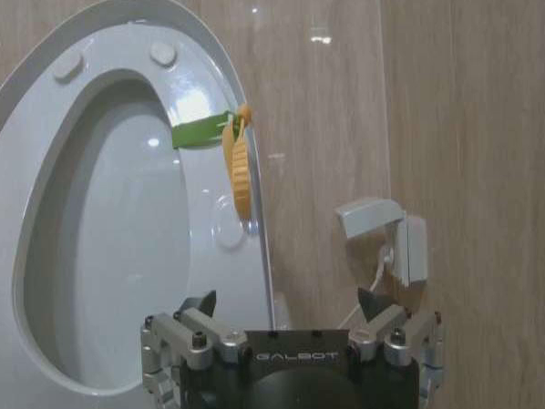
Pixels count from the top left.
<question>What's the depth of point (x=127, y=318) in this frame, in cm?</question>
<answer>39.1 cm.</answer>
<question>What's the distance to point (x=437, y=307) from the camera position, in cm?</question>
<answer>49.7 cm.</answer>
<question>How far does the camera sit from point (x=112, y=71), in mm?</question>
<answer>392 mm.</answer>
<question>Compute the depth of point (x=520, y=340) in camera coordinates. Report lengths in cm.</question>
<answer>34.1 cm.</answer>
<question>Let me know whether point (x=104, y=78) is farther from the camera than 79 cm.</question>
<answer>No.</answer>
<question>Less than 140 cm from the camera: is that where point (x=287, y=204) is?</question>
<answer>Yes.</answer>
